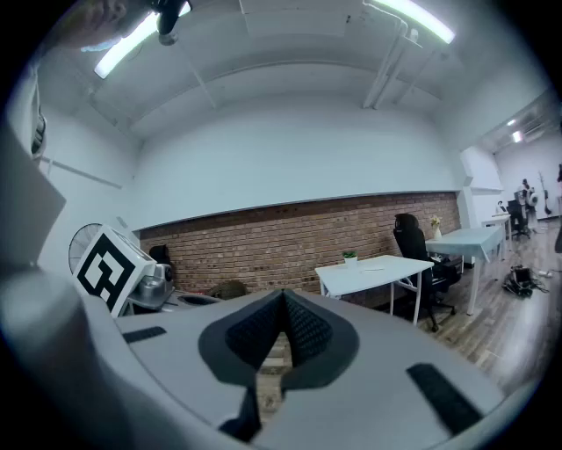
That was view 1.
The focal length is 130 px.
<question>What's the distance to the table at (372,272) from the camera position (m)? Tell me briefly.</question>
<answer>0.820 metres or so.</answer>
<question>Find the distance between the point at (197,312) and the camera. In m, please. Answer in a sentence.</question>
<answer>That's 0.062 metres.</answer>
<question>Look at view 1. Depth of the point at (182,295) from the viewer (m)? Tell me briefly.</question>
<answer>About 0.126 metres.</answer>
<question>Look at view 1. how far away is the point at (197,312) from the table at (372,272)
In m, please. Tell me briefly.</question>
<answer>Best guess: 1.060 metres.</answer>
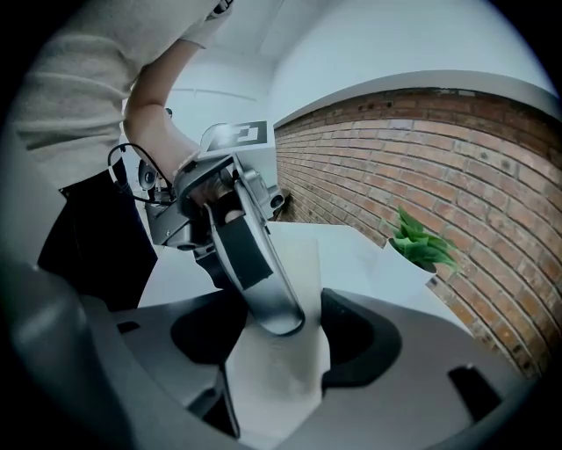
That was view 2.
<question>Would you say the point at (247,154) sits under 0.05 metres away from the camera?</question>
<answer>no</answer>
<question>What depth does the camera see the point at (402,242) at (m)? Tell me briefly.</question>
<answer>About 0.162 metres from the camera.</answer>
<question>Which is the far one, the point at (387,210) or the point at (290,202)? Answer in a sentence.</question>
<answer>That's the point at (290,202).</answer>
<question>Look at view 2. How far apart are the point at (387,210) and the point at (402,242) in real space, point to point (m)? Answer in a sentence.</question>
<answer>It comes to 0.442 metres.</answer>
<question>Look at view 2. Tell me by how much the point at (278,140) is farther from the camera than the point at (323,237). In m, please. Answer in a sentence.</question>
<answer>The gap is 1.381 metres.</answer>
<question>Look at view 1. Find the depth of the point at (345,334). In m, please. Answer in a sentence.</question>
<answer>It's about 0.048 metres away.</answer>
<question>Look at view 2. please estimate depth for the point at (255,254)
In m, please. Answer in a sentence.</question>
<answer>Its depth is about 0.092 metres.</answer>
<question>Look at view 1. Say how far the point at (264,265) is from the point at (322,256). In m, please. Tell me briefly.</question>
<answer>Looks like 0.630 metres.</answer>
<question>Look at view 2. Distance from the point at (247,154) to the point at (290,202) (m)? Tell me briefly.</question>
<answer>About 1.256 metres.</answer>
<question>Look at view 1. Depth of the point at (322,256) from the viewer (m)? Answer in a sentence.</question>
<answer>The depth is 1.376 metres.</answer>
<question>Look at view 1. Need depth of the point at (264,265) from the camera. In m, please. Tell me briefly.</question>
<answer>1.396 metres, roughly.</answer>
